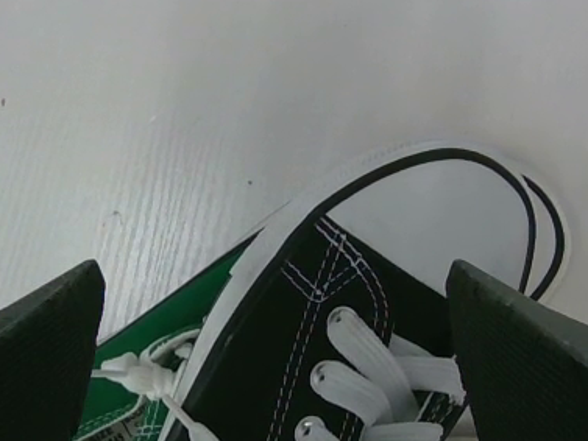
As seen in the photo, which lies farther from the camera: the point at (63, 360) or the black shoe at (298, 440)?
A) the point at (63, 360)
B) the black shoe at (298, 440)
B
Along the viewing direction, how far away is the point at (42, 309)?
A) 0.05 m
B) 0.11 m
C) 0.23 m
B
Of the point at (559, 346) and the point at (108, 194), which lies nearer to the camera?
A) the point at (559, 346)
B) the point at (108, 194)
A
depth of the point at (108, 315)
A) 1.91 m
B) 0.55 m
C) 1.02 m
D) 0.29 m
D
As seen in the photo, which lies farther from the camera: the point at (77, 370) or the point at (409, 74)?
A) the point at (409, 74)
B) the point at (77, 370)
A
